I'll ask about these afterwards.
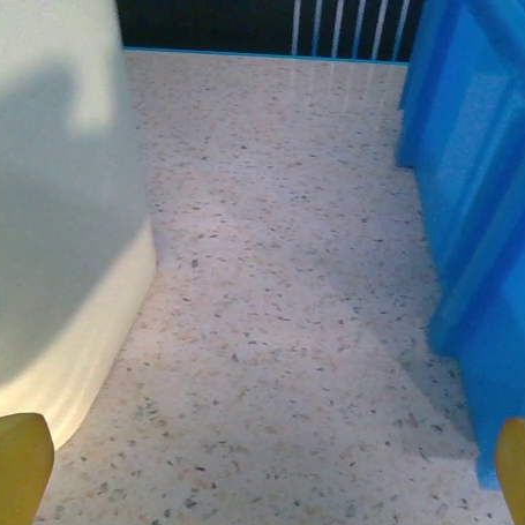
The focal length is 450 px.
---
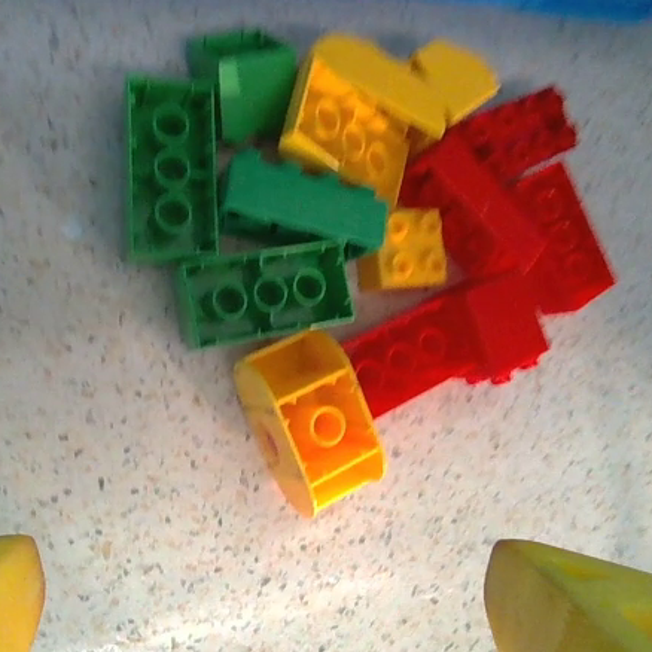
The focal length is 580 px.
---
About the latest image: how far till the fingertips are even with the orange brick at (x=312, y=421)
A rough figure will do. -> 10 centimeters.
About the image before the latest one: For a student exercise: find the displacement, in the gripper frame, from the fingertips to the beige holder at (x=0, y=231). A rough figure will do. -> Left by 6 centimeters, then up by 3 centimeters, then forward by 3 centimeters.
